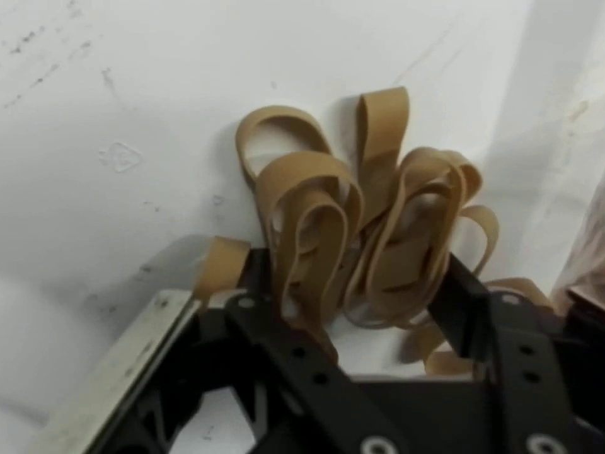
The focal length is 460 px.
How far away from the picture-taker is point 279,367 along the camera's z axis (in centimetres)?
9.1

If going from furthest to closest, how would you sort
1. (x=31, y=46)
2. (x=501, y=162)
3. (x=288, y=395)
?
(x=501, y=162)
(x=31, y=46)
(x=288, y=395)

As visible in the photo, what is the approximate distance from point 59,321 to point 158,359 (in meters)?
0.086

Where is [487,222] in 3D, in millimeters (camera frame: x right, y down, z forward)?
(65, -1, 169)

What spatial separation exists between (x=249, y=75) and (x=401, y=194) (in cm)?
5.9

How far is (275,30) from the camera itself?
0.134 m

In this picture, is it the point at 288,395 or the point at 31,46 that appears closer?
the point at 288,395

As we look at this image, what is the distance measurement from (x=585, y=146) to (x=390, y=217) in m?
0.074

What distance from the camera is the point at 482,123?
0.157 metres

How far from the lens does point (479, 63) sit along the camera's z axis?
5.83 inches

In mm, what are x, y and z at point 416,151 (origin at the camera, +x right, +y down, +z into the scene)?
(37, -25, 155)

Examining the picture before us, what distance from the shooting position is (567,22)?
5.71 inches

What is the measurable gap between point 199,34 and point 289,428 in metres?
0.107

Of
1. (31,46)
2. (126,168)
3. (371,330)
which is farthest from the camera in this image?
(371,330)

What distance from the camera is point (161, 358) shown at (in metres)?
0.102

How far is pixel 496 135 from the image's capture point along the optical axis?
0.160m

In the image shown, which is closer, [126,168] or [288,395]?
[288,395]

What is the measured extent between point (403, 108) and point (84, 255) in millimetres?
116

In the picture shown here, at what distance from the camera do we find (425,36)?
142 millimetres

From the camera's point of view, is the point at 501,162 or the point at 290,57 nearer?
the point at 290,57

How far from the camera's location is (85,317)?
167mm

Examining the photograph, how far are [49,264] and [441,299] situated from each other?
0.437 feet

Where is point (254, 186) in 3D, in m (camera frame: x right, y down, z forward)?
(-0.016, -0.013, 0.152)
